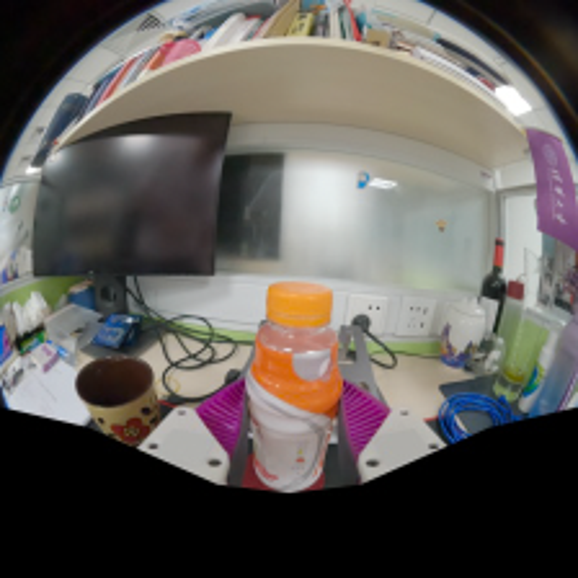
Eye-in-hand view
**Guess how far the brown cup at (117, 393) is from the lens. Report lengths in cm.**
Depth: 17.3 cm.

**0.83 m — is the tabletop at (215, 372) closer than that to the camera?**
yes

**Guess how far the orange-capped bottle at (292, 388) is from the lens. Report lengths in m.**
0.096 m, roughly.

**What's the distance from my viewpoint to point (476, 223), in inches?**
Maybe 14.9 in.

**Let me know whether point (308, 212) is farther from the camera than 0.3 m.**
yes

